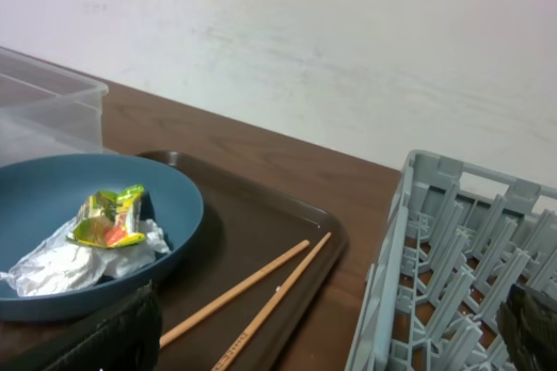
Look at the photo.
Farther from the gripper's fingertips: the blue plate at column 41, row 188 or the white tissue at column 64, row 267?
blue plate
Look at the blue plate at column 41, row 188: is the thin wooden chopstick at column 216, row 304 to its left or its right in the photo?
right
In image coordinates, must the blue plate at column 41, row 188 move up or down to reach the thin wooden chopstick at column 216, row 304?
down
